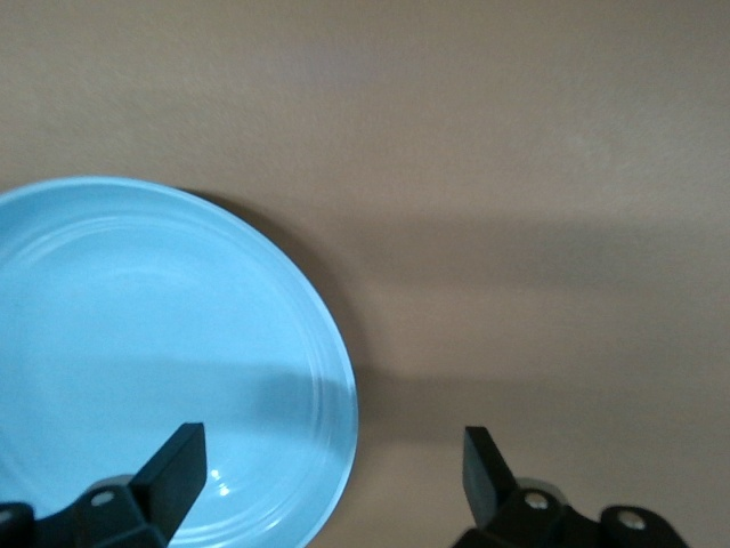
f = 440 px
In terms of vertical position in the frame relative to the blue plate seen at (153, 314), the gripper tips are further down.
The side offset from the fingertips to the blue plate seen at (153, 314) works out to 8.5 centimetres to the left.
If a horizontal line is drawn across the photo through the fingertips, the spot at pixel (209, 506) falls below it.
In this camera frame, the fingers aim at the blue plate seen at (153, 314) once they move up.
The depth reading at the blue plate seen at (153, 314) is 19.7 centimetres.
